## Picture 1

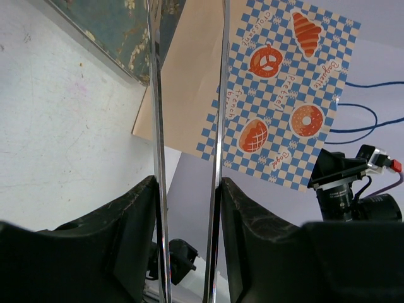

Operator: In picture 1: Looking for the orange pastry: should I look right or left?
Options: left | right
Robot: right
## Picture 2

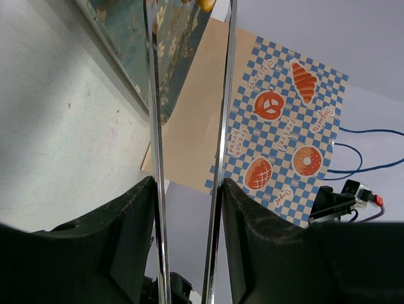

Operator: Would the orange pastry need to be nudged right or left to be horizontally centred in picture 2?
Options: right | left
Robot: left
